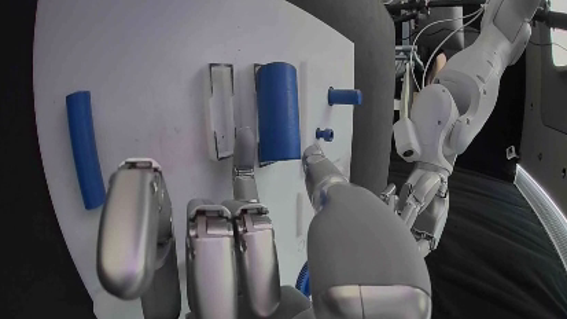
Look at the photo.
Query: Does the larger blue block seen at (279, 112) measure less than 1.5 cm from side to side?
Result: No.
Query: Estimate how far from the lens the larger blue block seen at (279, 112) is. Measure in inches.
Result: About 5.0 in.
